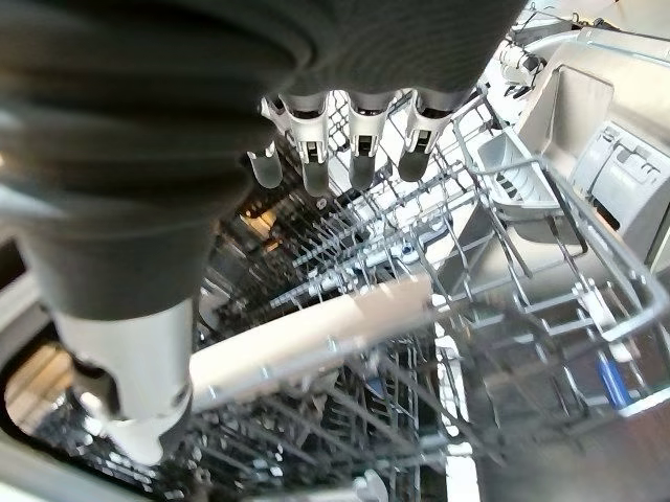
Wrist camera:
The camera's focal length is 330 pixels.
Question: please estimate depth for the spot at (x=84, y=314)
Use mm.
Answer: 61 millimetres

Question: Is the spot at (x=209, y=244) located more distant from the camera compared to the spot at (x=66, y=205)?
Answer: yes

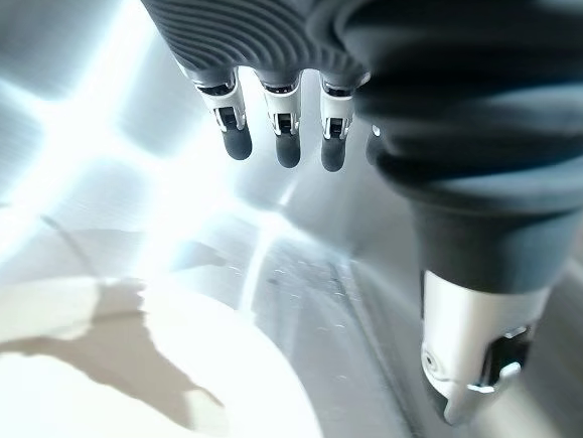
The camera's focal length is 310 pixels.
Question: please estimate depth for the spot at (x=377, y=161)
Use mm.
Answer: 71 millimetres

Question: Is the spot at (x=498, y=299) located more distant from the camera compared to the spot at (x=235, y=94)?
Answer: no

